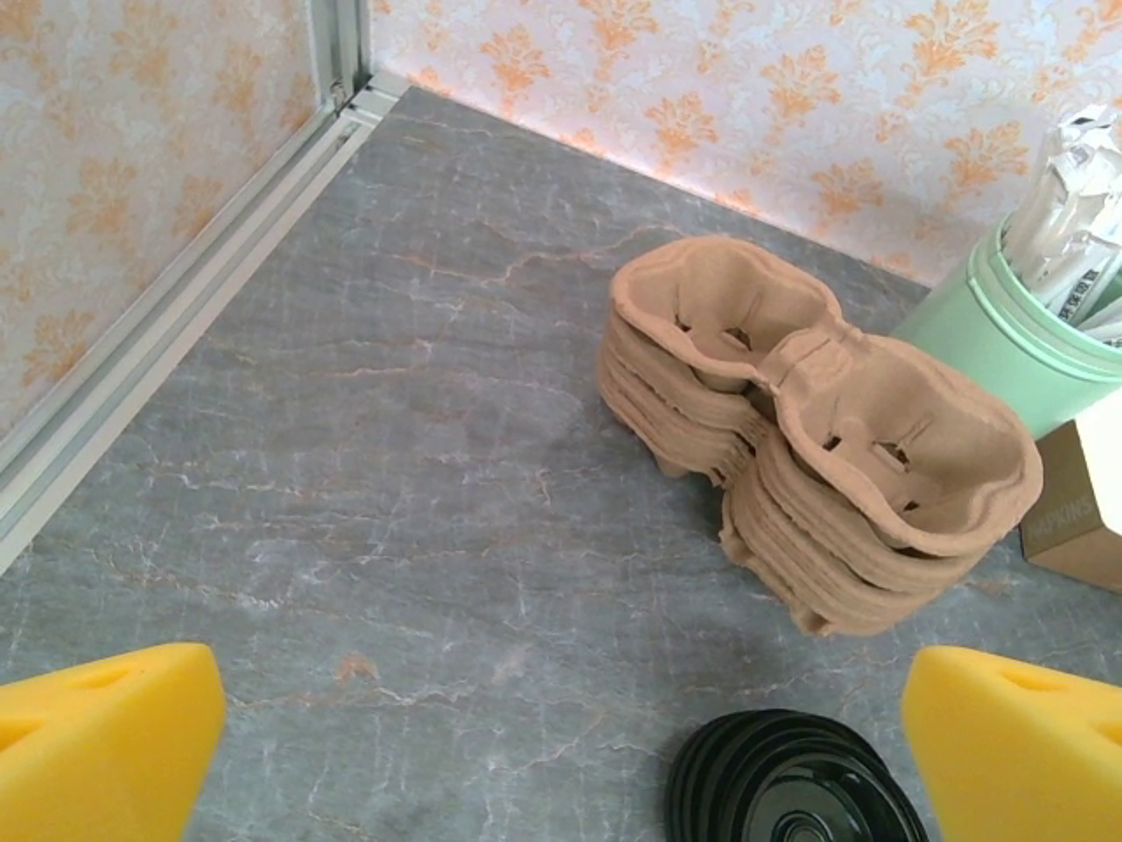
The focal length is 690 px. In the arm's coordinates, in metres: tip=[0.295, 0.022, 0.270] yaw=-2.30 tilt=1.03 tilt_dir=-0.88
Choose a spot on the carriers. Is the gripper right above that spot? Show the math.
Carriers: pixel (824, 421)
Where the gripper would land: (435, 798)
Offset right in the picture ≈ 0.165 m
Offset up in the picture ≈ 0.154 m
Picture right, in the arm's axes = (cos(yaw), sin(yaw)) = (cos(-2.30), sin(-2.30)) = (-0.666, -0.746)
Picture up, in the arm's axes = (-sin(yaw), cos(yaw)) = (0.746, -0.666)
Move = offset right * picture right + offset up * picture up = 0.165 * (-0.666, -0.746) + 0.154 * (0.746, -0.666) = (0.005, -0.226) m
Goal = tip + move = (0.295, 0.022) + (0.005, -0.226) = (0.300, -0.204) m
Distance to move = sqrt(0.005^2 + (-0.226)^2) = 0.226 m
Lined up (within 0.02 m)? 0.226 >= 0.02, so no
